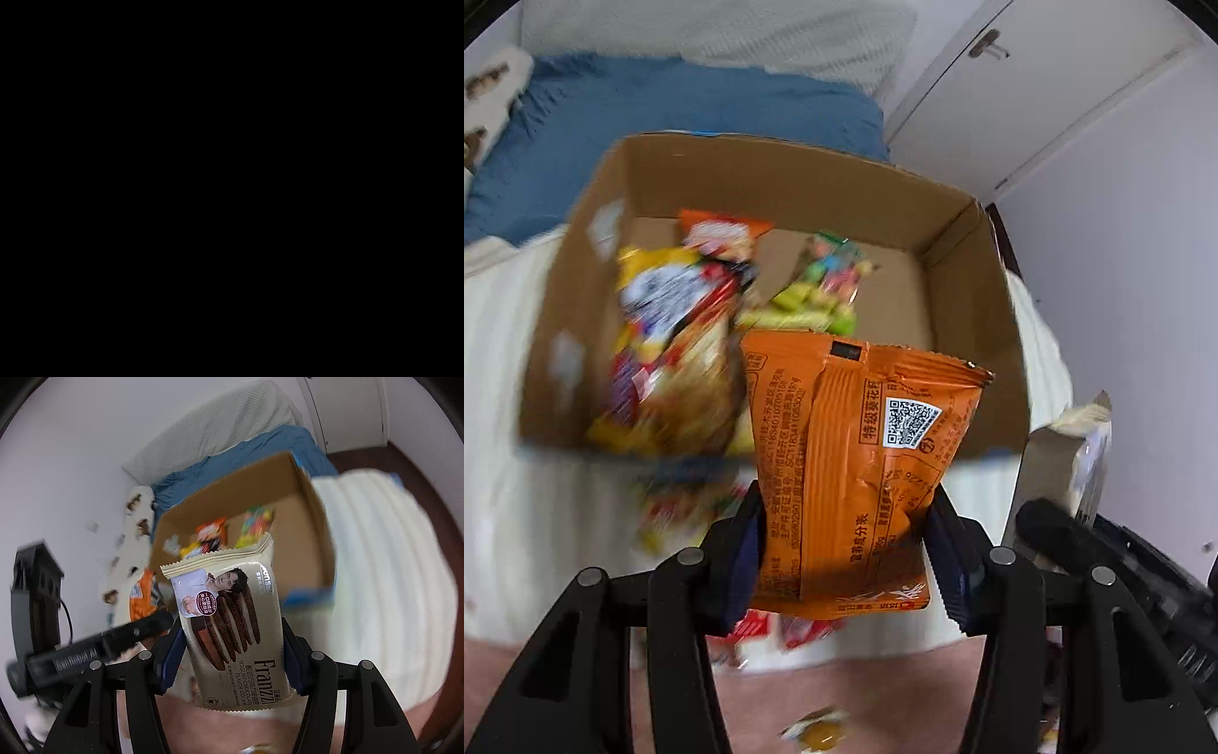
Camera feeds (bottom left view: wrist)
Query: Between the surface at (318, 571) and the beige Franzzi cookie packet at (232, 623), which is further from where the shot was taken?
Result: the surface at (318, 571)
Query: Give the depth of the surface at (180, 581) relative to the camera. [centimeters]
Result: 10 cm
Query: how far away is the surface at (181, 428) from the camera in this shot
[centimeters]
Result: 99 cm
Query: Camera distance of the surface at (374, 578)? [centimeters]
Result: 19 cm
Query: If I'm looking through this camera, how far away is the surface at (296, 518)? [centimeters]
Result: 30 cm
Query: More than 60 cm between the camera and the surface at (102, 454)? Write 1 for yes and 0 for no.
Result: 1
